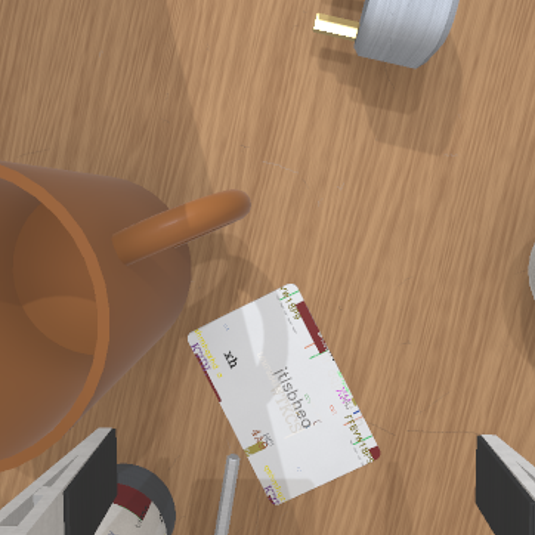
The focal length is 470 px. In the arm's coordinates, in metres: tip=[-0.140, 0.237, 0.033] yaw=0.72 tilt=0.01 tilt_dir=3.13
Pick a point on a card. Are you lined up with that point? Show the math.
Card: at (284, 395)
Going straight down, the gripper lands at: (293, 350)
Offset right in the picture ≈ -0.004 m
Offset up in the picture ≈ -0.020 m
Picture right, in the arm's axes = (cos(yaw), sin(yaw)) = (cos(0.72), sin(0.72)) = (0.752, 0.659)
Picture up, in the arm's axes = (-sin(yaw), cos(yaw)) = (-0.659, 0.752)
Move = offset right × picture right + offset up × picture up = -0.004 × (0.752, 0.659) + (-0.020) × (-0.659, 0.752) = (0.010, -0.018) m
New position = tip + move = (-0.140, 0.237) + (0.010, -0.018) = (-0.130, 0.219) m
Length of the move = √(0.010² + (-0.018)²) = 0.021 m
Lined up (within 0.02 m)? 0.021 ≥ 0.02, so no
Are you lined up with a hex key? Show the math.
Hex key: at (223, 518)
Going straight down, the gripper lands at: (293, 350)
Offset right in the picture ≈ -0.031 m
Offset up in the picture ≈ -0.074 m
Picture right, in the arm's axes = (cos(yaw), sin(yaw)) = (cos(0.72), sin(0.72)) = (0.752, 0.659)
Picture up, in the arm's axes = (-sin(yaw), cos(yaw)) = (-0.659, 0.752)
Move = offset right × picture right + offset up × picture up = -0.031 × (0.752, 0.659) + (-0.074) × (-0.659, 0.752) = (0.025, -0.076) m
New position = tip + move = (-0.140, 0.237) + (0.025, -0.076) = (-0.115, 0.161) m
Length of the move = √(0.025² + (-0.076)²) = 0.080 m
Lined up (within 0.02 m)? 0.080 ≥ 0.02, so no
